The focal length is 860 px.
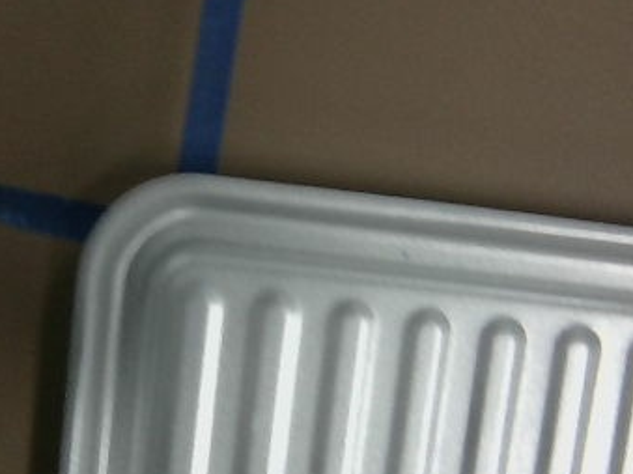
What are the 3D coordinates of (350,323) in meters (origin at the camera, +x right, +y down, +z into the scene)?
(0.009, 0.022, 0.223)

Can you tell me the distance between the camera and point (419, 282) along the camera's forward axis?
0.740 feet

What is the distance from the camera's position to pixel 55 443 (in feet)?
0.701

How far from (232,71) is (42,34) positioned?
4.7 cm

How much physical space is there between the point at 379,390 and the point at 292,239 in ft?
0.150

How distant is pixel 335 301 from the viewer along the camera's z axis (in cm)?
22.2

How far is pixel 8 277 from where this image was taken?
8.29 inches

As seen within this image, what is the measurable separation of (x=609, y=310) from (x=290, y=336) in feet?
0.278

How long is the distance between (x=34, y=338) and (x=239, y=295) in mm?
53

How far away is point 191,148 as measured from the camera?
21.6 cm

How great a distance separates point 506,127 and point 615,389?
7.5 centimetres

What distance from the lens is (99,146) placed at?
0.213 m

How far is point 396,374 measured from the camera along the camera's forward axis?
22.6cm

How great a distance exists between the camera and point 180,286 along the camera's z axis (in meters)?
0.216

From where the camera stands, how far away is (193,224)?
0.215 m

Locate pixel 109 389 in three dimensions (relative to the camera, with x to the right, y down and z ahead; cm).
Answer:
(-5.2, 3.8, 21.3)

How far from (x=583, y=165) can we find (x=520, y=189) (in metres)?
0.018

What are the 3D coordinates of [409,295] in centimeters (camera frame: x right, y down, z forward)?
(2.4, 1.5, 22.5)
